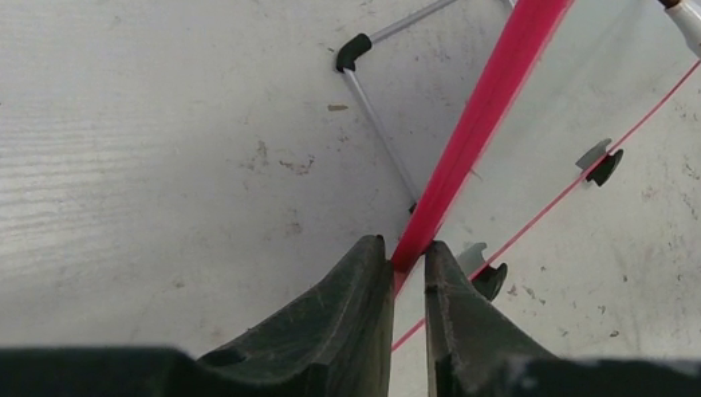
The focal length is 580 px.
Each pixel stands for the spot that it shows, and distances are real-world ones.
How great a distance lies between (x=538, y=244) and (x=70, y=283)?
0.924 ft

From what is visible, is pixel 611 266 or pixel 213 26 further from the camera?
pixel 611 266

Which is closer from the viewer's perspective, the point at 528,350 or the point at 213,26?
the point at 528,350

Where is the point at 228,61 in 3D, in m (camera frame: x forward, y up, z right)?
(0.300, 0.069, -0.060)

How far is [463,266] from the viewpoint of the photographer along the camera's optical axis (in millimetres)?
358

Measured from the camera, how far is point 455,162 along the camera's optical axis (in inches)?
4.38

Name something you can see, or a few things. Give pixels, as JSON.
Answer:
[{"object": "wire stand", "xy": [422, 14]}]

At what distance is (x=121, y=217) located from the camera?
271 millimetres

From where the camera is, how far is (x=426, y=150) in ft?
1.16

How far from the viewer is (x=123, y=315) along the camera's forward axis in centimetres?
26.8

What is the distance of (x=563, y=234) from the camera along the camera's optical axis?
0.41 metres

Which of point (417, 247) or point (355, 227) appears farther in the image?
point (355, 227)

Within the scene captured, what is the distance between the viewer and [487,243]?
1.217 ft

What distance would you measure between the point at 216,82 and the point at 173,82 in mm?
20

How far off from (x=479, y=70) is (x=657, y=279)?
0.24 meters

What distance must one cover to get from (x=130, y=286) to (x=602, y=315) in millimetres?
327

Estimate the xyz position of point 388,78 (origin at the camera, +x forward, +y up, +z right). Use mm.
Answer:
(345, 72, 23)

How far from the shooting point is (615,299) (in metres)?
0.43
